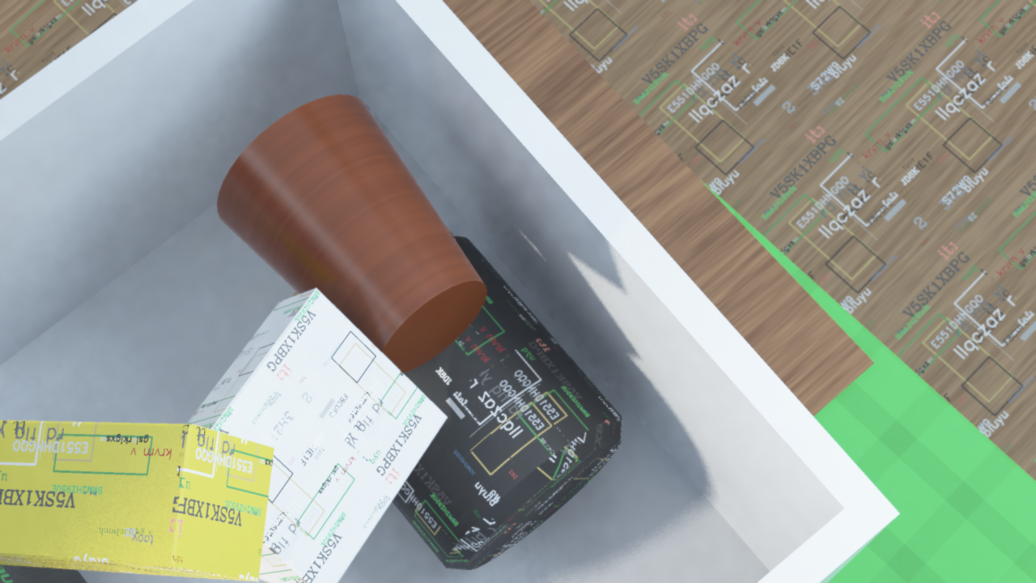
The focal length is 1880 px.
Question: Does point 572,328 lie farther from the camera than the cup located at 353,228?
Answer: Yes

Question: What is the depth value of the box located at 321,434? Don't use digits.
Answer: Sixty-three centimetres

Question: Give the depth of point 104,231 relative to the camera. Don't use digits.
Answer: Seventy-five centimetres

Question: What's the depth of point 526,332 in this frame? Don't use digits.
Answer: Seventy-one centimetres

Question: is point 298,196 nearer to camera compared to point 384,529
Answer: Yes

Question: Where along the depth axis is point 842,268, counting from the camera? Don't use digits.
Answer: One hundred seventy centimetres

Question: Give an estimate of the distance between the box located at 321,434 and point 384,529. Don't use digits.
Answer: Fifteen centimetres

